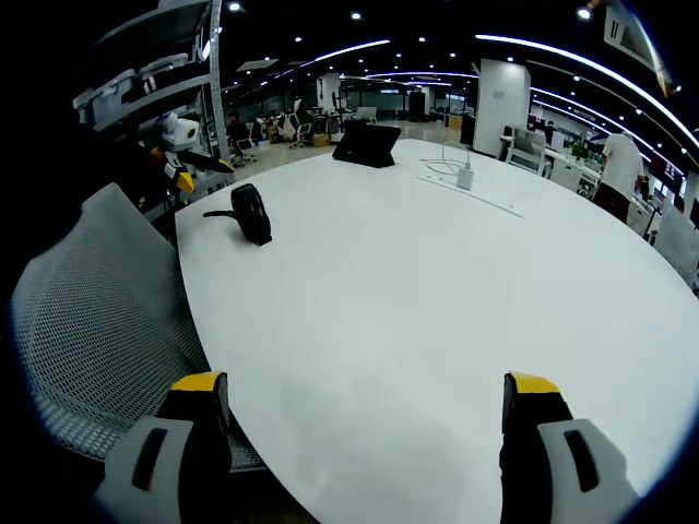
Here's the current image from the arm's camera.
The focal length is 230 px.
**Say the depth of the spot at pixel column 333, row 104. Use m. Roughly is fine.**
4.67 meters from the camera.

**what is distance of the spot at pixel column 461, row 391 to the camera
Use m. Roughly is fine.**
Depth: 0.17 meters.

**The spot at pixel column 380, row 110 nearer to the lens than the spot at pixel column 329, row 236? Write 1 for yes and 0 for no.**
0

**Which one is deeper in the image, the spot at pixel column 340, row 340 or the spot at pixel column 291, row 391?**
I think the spot at pixel column 340, row 340.

**what is distance between the spot at pixel column 461, row 391 and the spot at pixel column 333, row 104
Use m. Roughly is fine.**
approx 6.17 meters

**What depth would a depth sensor at the camera report for the spot at pixel column 249, row 135? Use m. Roughly is fine.**
The camera is 3.48 meters from the spot at pixel column 249, row 135.

**Find the real distance, not the image one, between the spot at pixel column 380, row 110 and the spot at pixel column 340, row 340. Use m. Roughly is fine.**
Around 6.71 meters.

**Estimate the real-world distance between the spot at pixel column 329, row 236 and the spot at pixel column 249, row 135. Use m. Roughly is fine.**
About 4.43 meters, straight-line.

